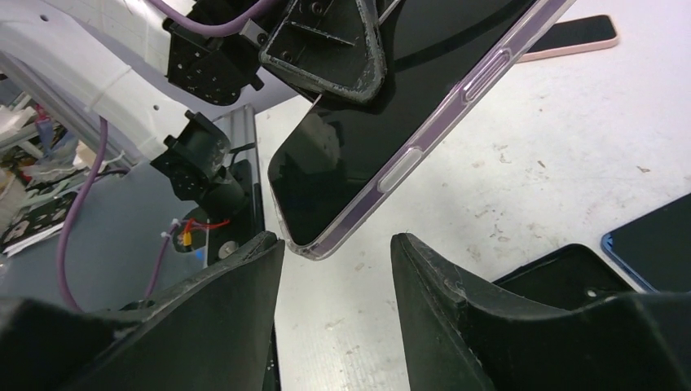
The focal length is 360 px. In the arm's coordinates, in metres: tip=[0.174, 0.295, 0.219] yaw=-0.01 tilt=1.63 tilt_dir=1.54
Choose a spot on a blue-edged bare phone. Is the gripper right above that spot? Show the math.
Blue-edged bare phone: pixel (646, 246)
Going straight down, the gripper lands at: (335, 238)
Error right in the image ≈ 0.209 m
Error up in the image ≈ 0.087 m (measured parallel to the ground, though from here the point appears below the landing spot)
Image right, in the arm's axes = (cos(yaw), sin(yaw)) = (cos(-0.01), sin(-0.01)) = (1.000, -0.010)
Image up, in the arm's axes = (-sin(yaw), cos(yaw)) = (0.010, 1.000)
Move = error right × image right + error up × image up = 0.209 × (1.000, -0.010) + 0.087 × (0.010, 1.000) = (0.210, 0.085) m
New position = tip + move = (0.174, 0.295) + (0.210, 0.085) = (0.384, 0.380) m
Distance to move = √(0.210² + 0.085²) = 0.227 m
Lined up (within 0.02 m)? 0.227 ≥ 0.02, so no
